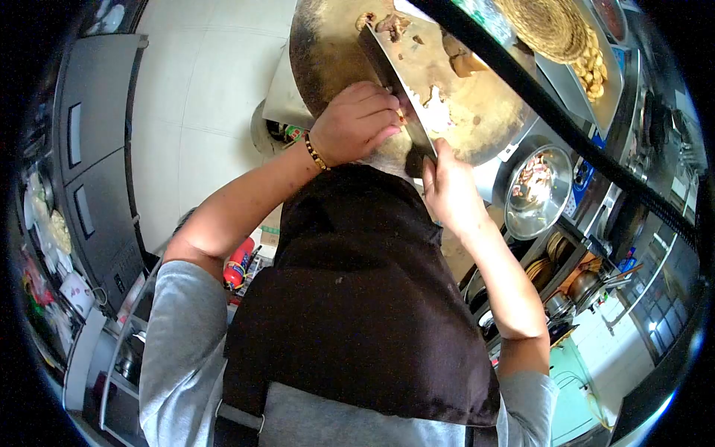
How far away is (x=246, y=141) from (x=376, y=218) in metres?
1.151

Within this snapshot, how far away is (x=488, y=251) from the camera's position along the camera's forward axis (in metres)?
0.249

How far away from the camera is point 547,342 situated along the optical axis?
8.48 inches

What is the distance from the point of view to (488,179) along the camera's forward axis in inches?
19.15

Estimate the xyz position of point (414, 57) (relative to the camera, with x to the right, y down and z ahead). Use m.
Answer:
(0.072, -0.240, 0.254)

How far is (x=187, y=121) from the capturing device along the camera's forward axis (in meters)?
0.895

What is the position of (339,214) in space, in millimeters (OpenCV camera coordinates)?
(-36, -17, 332)

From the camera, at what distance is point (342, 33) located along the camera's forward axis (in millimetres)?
222

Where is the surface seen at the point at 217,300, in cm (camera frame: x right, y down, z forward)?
(-14.8, 7.5, 18.8)

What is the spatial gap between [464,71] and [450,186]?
0.183 m

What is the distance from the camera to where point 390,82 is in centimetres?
27.1

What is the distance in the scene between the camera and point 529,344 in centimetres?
22.2

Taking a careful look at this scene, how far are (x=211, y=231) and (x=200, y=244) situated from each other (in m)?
0.021

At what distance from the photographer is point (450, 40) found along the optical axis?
8.73 inches

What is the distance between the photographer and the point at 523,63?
0.821 feet

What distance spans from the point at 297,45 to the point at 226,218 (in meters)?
0.244
